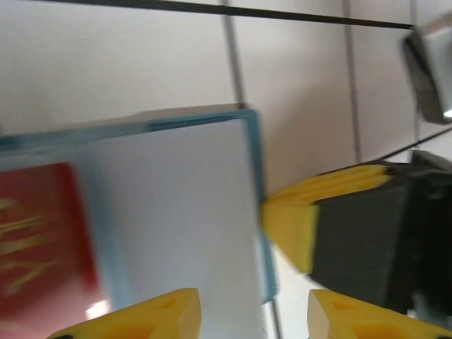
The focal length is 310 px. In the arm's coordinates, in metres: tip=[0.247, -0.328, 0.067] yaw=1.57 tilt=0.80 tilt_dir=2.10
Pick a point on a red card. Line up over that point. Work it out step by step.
Red card: at (49, 286)
Spot straight below the gripper: (178, 265)
Offset right in the picture ≈ -0.045 m
Offset up in the picture ≈ 0.003 m
Picture right, in the arm's axes = (cos(yaw), sin(yaw)) = (cos(1.57), sin(1.57)) = (0.001, 1.000)
Picture up, in the arm's axes = (-sin(yaw), cos(yaw)) = (-1.000, 0.001)
Move = offset right × picture right + offset up × picture up = -0.045 × (0.001, 1.000) + 0.003 × (-1.000, 0.001) = (-0.003, -0.045) m
Goal = tip + move = (0.247, -0.328) + (-0.003, -0.045) = (0.244, -0.373) m
Distance to move = √((-0.003)² + (-0.045)²) = 0.045 m
Lined up to begin with (within 0.02 m)? 0.045 ≥ 0.02, so no
